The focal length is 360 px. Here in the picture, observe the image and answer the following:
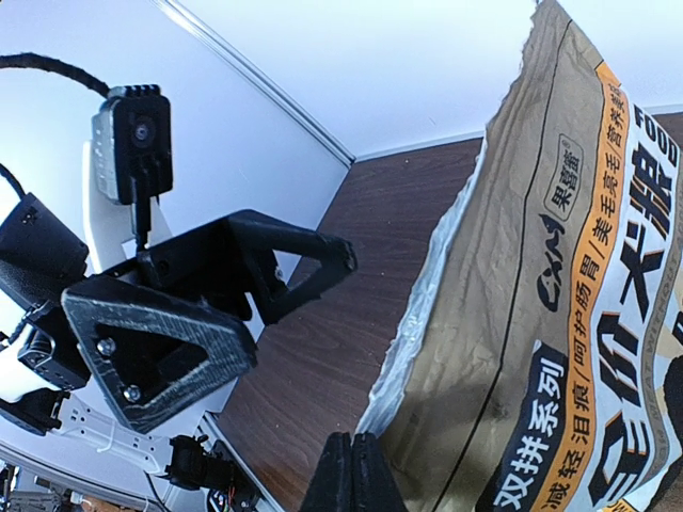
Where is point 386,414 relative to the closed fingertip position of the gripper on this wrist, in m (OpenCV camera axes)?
(0.010, -0.009, 0.004)

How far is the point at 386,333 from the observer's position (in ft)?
1.701

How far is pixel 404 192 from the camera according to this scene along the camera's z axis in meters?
0.678

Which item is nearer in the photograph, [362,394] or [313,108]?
[362,394]

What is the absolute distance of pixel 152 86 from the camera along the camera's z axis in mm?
138

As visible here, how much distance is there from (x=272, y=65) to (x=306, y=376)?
655 millimetres

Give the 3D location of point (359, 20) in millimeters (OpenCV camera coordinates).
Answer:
(21, -395, 528)

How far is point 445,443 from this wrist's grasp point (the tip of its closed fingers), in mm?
28

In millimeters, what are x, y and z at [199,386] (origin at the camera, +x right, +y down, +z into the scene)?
(-47, 43, 104)

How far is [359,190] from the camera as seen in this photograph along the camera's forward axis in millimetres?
803

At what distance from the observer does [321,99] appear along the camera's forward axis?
0.776 meters

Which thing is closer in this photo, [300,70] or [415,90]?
[415,90]

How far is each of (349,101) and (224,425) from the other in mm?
741

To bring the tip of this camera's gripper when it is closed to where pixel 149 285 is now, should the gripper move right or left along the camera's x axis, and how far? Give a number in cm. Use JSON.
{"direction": "left", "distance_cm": 9.2}

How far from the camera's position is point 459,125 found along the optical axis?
64.5cm

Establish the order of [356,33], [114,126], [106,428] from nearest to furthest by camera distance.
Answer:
[114,126], [106,428], [356,33]

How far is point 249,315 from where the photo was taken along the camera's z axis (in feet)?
0.696

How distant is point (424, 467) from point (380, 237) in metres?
0.573

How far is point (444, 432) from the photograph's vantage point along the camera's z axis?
9.7cm

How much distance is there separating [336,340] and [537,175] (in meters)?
0.492

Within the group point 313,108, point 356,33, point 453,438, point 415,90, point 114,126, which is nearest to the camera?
point 453,438

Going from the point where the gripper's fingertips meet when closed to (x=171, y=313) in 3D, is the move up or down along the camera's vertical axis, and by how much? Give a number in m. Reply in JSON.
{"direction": "up", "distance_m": 0.037}

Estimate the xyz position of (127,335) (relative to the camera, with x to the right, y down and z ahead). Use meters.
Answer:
(-0.081, 0.030, 0.116)

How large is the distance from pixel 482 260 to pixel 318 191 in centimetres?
82.0

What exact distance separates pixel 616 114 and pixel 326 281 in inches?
7.64

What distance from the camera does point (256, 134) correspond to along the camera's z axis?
2.634 ft
